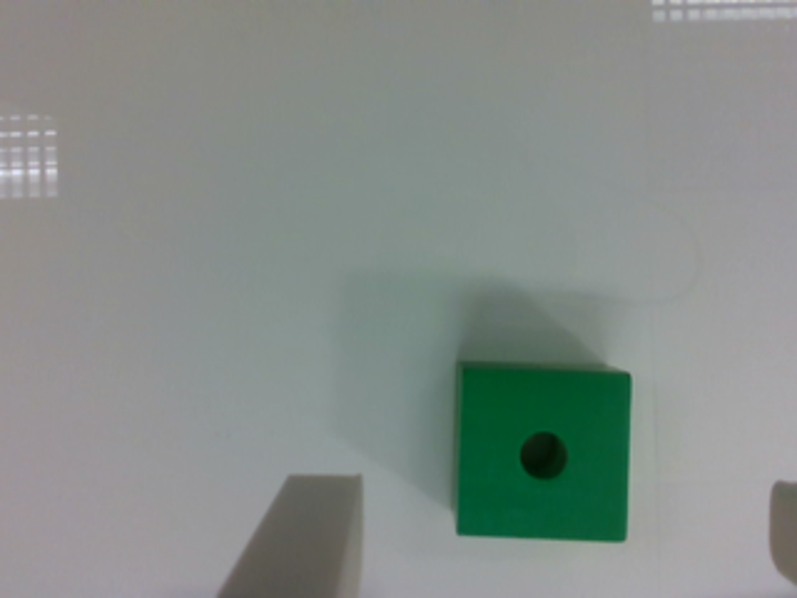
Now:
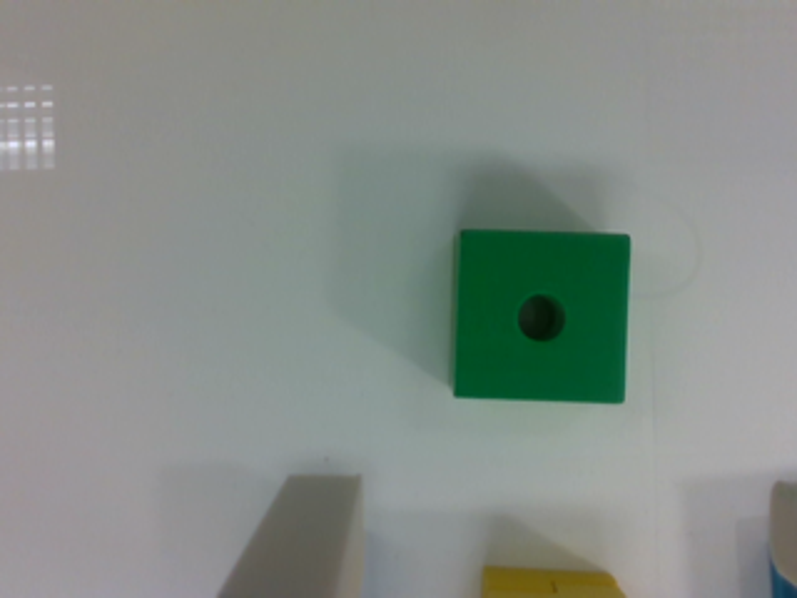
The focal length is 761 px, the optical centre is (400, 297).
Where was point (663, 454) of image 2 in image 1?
[667, 581]
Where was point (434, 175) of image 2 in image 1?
[436, 301]
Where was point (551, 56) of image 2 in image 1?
[552, 183]
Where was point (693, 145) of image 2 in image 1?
[695, 272]
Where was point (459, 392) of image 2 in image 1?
[462, 530]
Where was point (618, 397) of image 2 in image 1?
[621, 536]
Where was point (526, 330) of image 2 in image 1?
[528, 465]
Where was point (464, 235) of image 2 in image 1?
[466, 372]
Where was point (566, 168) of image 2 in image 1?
[568, 294]
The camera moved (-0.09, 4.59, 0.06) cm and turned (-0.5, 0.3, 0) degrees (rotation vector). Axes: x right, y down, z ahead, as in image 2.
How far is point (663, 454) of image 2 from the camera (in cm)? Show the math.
Match in image 1: (667, 581)
Lens distortion: small
Corrected for the turn = (667, 581) rotated by (0.5, -0.3, 0) degrees = (662, 573)
Shift in y = 573 - 454 = 119 px
Pixels from centre = 573 - 297 = 276 px
Depth = (focal length * move down - pixels from centre * move ahead) / shift = (761 * 4.59 - 276 * 0.06) / 119 = (3492.99 - 16.56) / 119 = 3476.43 / 119 = 29.2 cm
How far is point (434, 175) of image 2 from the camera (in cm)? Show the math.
Match in image 1: (436, 301)
Lens distortion: small
Corrected for the turn = (436, 301) rotated by (0.5, -0.3, 0) degrees = (432, 294)
Shift in y = 294 - 175 = 119 px
Pixels from centre = 294 - 297 = -3 px
Depth = (focal length * move down - pixels from centre * move ahead) / shift = (761 * 4.59 - (-3) * 0.06) / 119 = (3492.99 - (-0.18)) / 119 = 3493.17 / 119 = 29.4 cm
